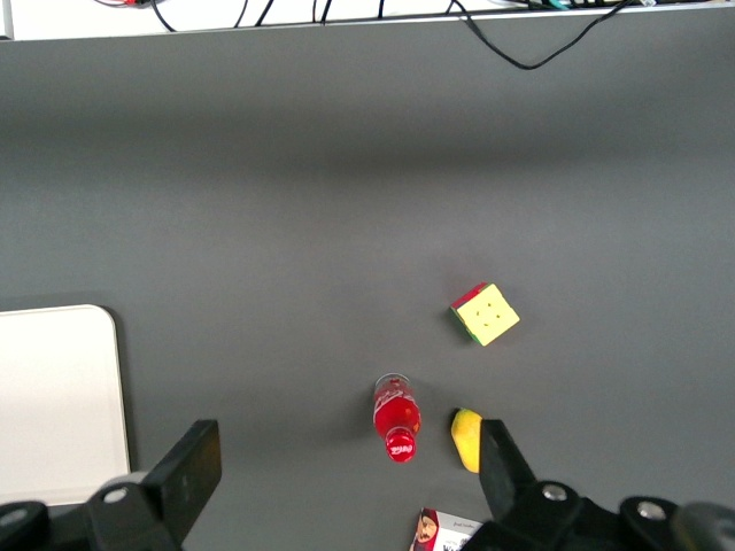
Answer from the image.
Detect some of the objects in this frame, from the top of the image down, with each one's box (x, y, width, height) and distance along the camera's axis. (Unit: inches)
yellow cube: [451, 282, 69, 64], 21.3 in
white tray: [0, 305, 130, 200], 23.4 in
red soda bottle: [373, 373, 47, 90], 18.0 in

